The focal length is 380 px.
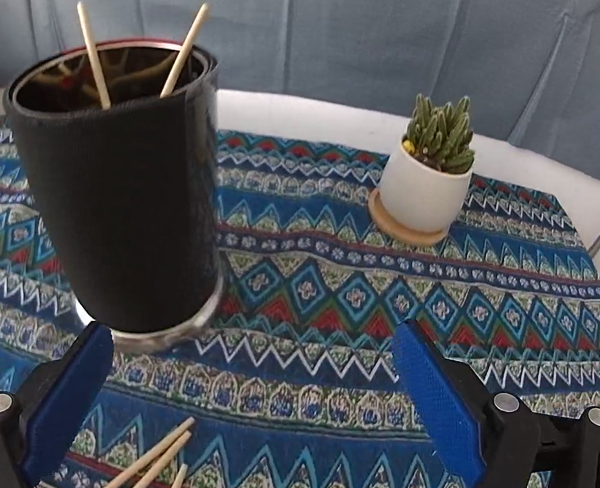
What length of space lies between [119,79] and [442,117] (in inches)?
9.32

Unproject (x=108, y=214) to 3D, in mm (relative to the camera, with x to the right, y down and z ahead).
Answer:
(-82, -12, 148)

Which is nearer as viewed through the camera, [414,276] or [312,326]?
[312,326]

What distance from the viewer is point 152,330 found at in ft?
0.72

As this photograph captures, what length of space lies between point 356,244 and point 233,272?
0.352 feet

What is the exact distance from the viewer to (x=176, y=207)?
165 millimetres

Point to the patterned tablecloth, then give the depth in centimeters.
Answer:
[371,305], 27.3 centimeters

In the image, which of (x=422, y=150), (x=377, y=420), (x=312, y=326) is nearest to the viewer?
(x=377, y=420)

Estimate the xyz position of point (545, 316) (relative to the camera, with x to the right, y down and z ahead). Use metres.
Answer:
(0.226, 0.068, 0.287)

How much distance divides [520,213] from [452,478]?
1.014ft

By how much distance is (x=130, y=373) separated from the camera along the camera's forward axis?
0.21 metres

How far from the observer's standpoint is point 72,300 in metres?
0.23

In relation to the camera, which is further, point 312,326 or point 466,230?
point 466,230

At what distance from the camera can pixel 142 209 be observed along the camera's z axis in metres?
0.15

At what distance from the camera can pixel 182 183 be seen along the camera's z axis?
15.9 centimetres

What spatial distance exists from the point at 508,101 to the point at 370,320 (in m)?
0.39

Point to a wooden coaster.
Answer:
(409, 227)

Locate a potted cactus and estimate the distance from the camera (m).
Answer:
(433, 165), 0.294 m

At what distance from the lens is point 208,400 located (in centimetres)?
20.7

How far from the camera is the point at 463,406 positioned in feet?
0.25
